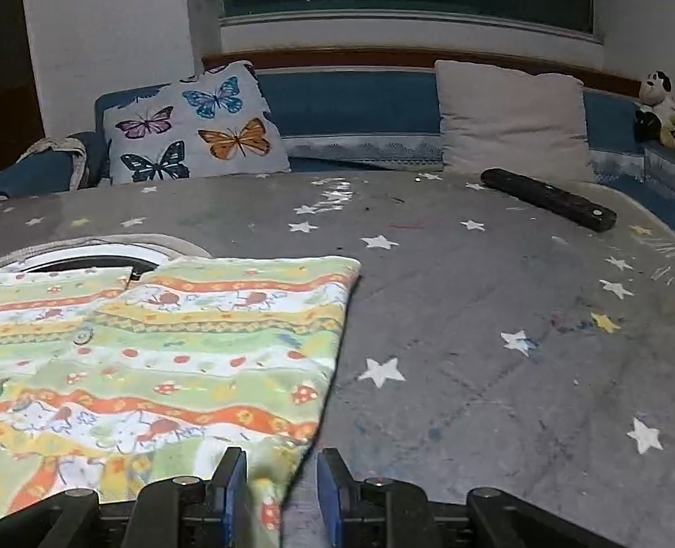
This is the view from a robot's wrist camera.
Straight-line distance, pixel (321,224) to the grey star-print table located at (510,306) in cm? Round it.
19 cm or so.
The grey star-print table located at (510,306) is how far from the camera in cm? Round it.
Depth: 31 cm.
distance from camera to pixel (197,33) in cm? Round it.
Pixel (197,33) sits about 193 cm away.
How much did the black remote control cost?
I can't tell the price of the remote from a photo.
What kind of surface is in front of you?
It's a grey tabletop or table cover decorated with scattered stars, mostly white.
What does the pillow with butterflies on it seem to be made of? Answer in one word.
Fabric
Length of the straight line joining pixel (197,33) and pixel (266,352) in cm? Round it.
About 208 cm apart.
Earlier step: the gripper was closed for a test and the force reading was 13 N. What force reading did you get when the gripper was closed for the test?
It was 13 N.
